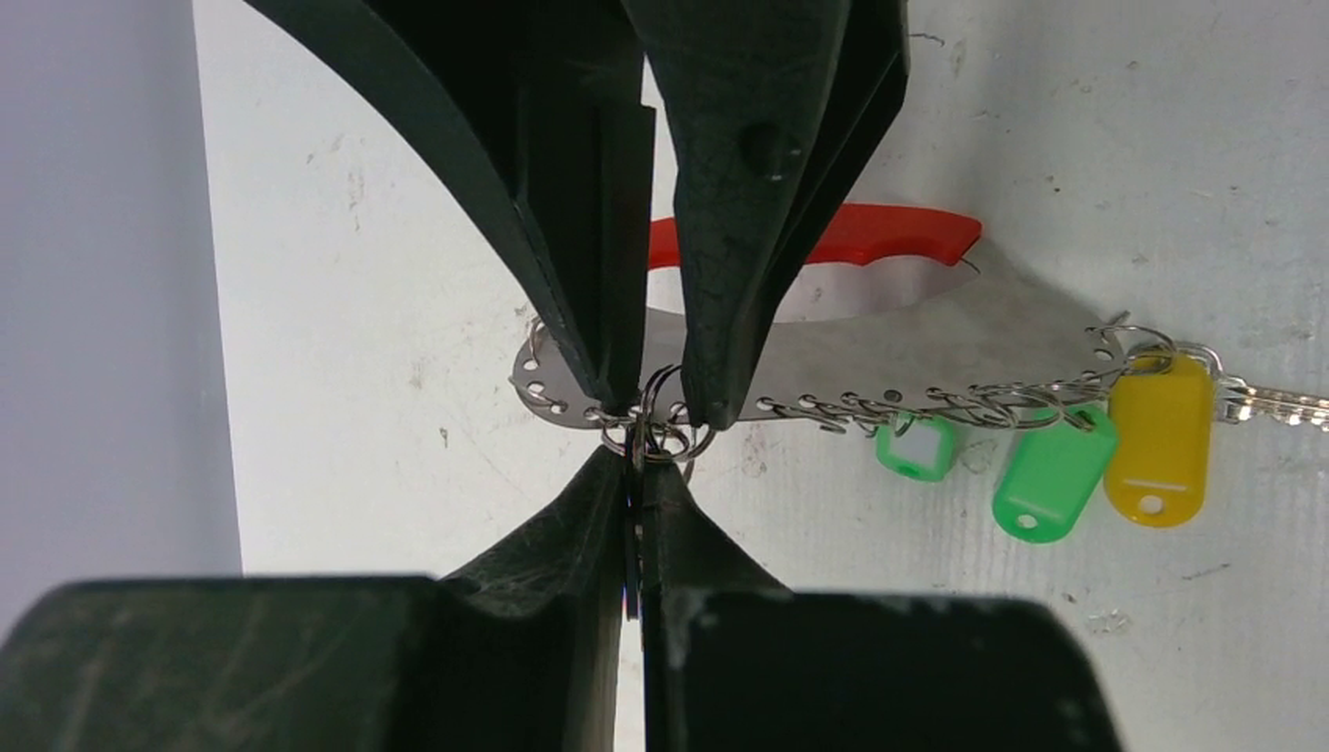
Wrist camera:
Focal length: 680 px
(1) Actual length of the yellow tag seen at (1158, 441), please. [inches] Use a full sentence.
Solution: At full length, the yellow tag seen at (1158, 441) measures close to 1.7 in.
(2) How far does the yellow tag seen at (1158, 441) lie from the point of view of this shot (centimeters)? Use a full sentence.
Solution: From where the picture was taken, the yellow tag seen at (1158, 441) is about 17.8 cm away.
